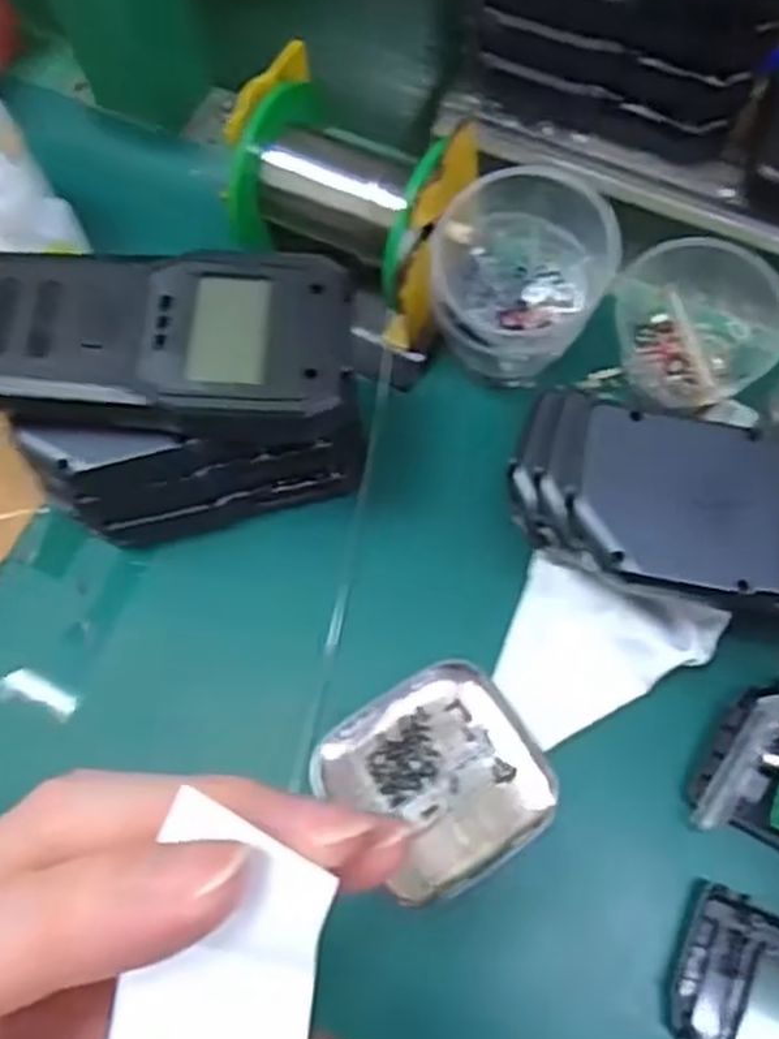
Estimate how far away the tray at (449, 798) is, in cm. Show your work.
Opposite edges: (316, 797), (482, 674)
True size: about 7.4 cm
Size in pixels = sqrt((482 - 316)^2 + (797 - 674)^2) = 207 px
Focal length: about 920 px
Distance from the camera = focal length * true size / size in pixels = 920 * 7.4 / 207 = 32.9 cm
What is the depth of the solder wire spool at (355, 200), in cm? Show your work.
Opposite edges: (291, 40), (423, 351)
True size: about 13.4 cm
Size in pixels = sqrt((423 - 291)^2 + (351 - 40)^2) = 338 px
Distance from the camera = focal length * true size / size in pixels = 920 * 13.4 / 338 = 36.5 cm
